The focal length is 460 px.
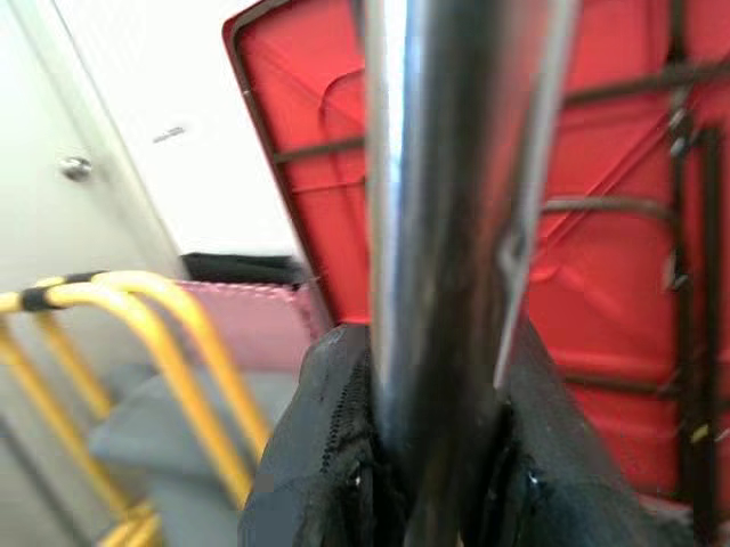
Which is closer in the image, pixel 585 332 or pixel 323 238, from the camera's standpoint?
pixel 585 332

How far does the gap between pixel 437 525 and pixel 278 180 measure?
79.2 centimetres

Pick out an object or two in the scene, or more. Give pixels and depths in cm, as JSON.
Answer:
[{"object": "pole", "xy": [451, 228], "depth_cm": 5.7}]

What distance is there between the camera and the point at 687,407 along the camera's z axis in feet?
1.880

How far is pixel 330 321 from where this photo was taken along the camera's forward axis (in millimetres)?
919

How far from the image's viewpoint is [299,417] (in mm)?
62

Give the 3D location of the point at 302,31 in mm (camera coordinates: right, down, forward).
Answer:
(-88, -339, 659)

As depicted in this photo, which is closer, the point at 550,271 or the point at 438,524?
the point at 438,524

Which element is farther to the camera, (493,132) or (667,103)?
(667,103)

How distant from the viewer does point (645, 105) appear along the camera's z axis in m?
0.466

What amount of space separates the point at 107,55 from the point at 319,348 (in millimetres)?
1242

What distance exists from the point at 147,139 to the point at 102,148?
0.188m

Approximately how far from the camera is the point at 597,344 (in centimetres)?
62.7

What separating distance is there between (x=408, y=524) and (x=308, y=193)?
771 mm

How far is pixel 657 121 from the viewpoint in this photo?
46.6 centimetres

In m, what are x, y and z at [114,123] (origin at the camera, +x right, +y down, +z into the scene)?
(-0.635, -0.372, 1.177)

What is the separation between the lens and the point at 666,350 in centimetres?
57.6

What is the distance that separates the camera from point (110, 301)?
722 mm
